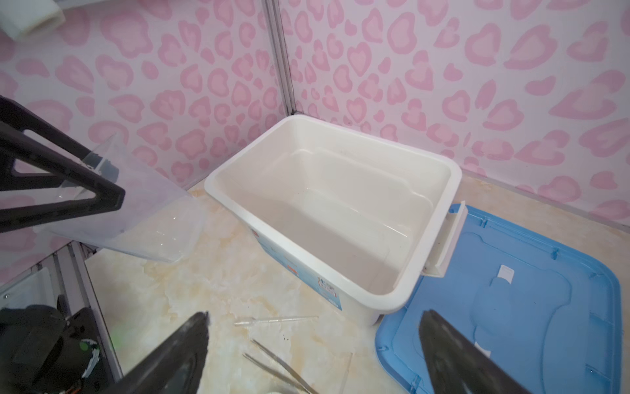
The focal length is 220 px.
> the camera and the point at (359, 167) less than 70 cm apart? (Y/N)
Y
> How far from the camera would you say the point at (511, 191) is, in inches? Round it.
19 in
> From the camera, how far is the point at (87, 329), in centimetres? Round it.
39 cm
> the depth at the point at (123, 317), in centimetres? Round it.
40 cm
